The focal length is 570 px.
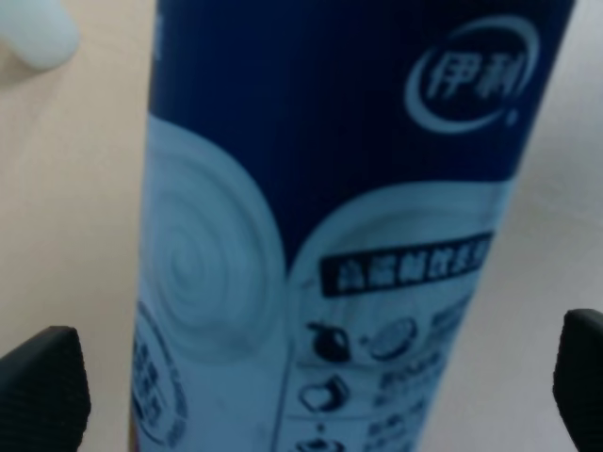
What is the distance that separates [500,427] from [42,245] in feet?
1.024

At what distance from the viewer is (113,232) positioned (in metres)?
0.390

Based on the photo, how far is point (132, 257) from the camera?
382 mm

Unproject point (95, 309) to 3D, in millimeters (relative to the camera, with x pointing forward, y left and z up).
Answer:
(375, 135, -53)

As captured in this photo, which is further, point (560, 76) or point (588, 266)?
point (560, 76)

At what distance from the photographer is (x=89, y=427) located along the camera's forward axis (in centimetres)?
35.2

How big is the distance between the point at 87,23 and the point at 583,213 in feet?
1.250

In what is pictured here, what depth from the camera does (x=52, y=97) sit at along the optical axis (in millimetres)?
427

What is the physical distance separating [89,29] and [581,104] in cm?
36.0

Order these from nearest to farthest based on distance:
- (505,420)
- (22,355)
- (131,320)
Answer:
1. (22,355)
2. (505,420)
3. (131,320)

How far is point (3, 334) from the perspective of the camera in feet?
1.229

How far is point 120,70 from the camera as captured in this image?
42.9 cm

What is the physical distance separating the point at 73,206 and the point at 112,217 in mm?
30

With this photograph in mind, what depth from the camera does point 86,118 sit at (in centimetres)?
41.9

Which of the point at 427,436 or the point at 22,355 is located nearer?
the point at 22,355

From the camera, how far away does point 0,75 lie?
17.20 inches

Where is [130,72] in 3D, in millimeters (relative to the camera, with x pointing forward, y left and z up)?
(428, 128, 115)

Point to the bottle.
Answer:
(320,235)
